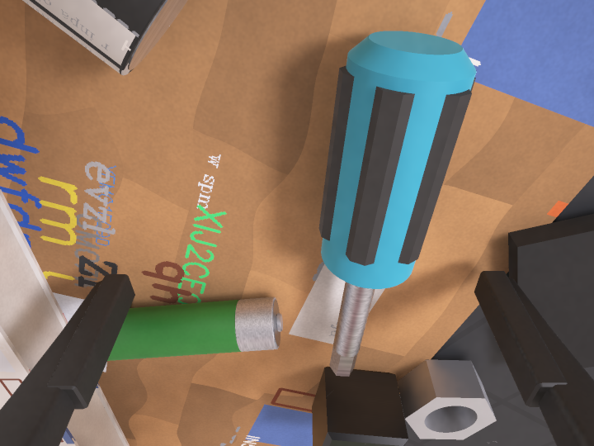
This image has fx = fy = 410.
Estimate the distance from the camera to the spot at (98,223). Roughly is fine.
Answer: ~10 cm
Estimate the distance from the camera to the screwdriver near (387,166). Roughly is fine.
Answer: ~7 cm
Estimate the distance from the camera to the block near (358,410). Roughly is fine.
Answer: ~13 cm
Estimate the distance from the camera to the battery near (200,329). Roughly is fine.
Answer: ~11 cm
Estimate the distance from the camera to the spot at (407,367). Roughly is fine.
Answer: ~14 cm
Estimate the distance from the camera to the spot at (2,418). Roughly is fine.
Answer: ~8 cm
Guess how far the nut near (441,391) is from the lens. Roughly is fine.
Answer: ~13 cm
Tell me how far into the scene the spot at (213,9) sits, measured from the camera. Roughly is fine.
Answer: ~8 cm
